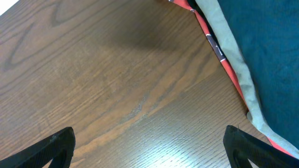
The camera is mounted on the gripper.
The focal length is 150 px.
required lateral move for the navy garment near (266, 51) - right
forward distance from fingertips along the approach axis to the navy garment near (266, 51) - 12.1 cm
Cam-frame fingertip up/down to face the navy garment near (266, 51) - up
